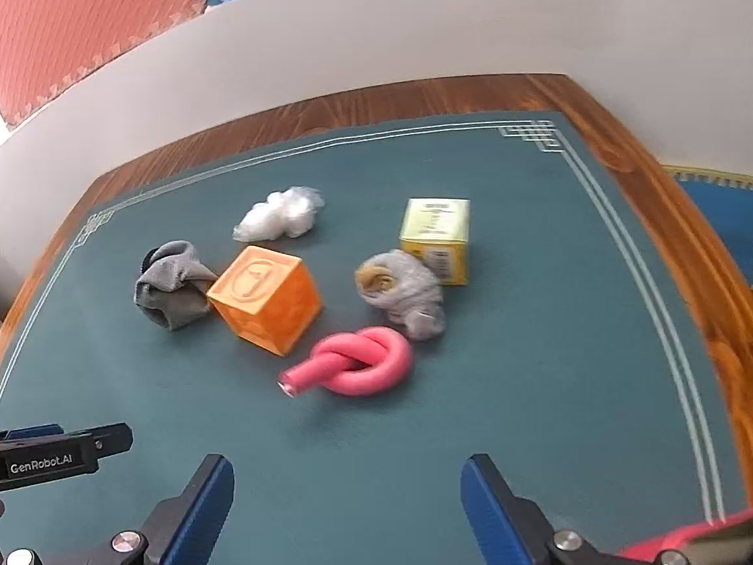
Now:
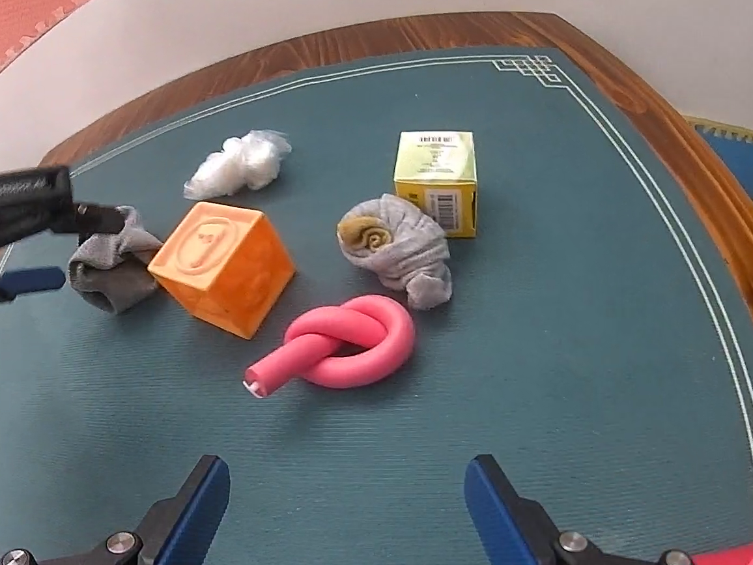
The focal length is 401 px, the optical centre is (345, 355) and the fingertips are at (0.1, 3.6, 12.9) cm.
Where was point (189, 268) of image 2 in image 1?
[241, 297]
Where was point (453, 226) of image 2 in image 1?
[446, 275]
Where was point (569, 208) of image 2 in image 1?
[548, 259]
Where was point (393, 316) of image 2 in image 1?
[394, 343]
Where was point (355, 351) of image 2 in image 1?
[364, 368]
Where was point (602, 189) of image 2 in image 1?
[579, 243]
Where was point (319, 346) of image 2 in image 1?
[337, 362]
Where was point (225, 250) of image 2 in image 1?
[270, 286]
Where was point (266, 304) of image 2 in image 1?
[299, 329]
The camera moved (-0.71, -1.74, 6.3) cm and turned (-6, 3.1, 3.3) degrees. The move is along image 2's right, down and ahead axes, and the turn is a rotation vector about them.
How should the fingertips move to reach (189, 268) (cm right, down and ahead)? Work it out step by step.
In image 1: (241, 297)
Lens distortion: too large to triangulate
Depth ≈ 19.7 cm
Right of the camera ≈ -8.2 cm
Down from the camera ≈ -4.6 cm
From the fingertips = (right, down, depth) - fingertips = (-8.2, -4.6, 19.7) - (0.1, 3.6, 12.9) = (-8.3, -8.2, 6.8) cm
Between the fingers? no
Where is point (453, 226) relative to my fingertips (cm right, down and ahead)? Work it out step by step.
In image 1: (446, 275)
Lens distortion: too large to triangulate
Depth ≈ 21.9 cm
Right of the camera ≈ 6.2 cm
Down from the camera ≈ -7.5 cm
From the fingertips = (right, down, depth) - fingertips = (6.2, -7.5, 21.9) - (0.1, 3.6, 12.9) = (6.1, -11.1, 9.0) cm
Between the fingers? no
